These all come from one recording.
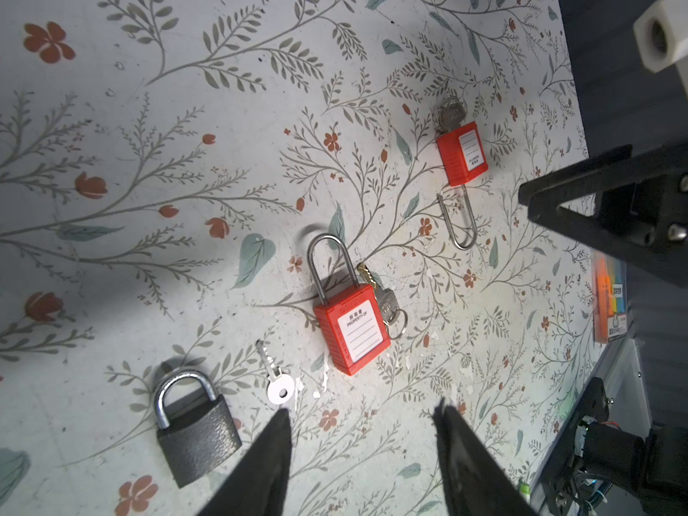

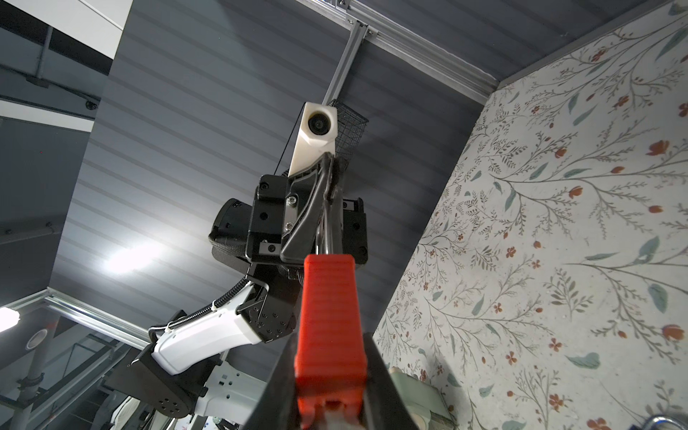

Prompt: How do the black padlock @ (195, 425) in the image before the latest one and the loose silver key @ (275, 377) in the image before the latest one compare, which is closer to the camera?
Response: black padlock

